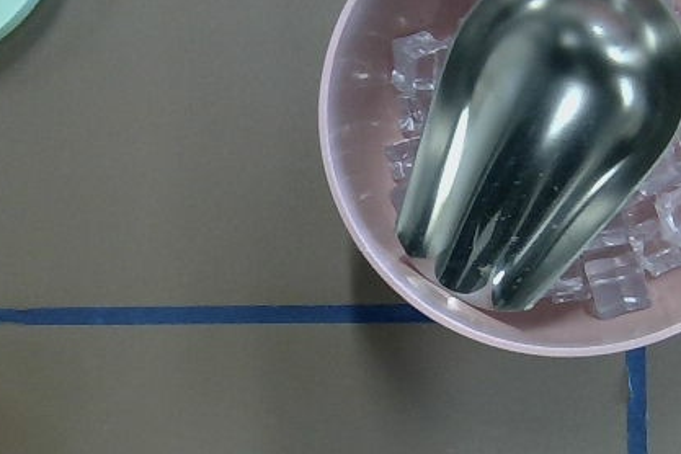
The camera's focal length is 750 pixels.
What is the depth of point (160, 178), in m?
0.423
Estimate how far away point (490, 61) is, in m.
0.311
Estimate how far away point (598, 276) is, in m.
0.346
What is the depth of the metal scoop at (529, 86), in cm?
30.6
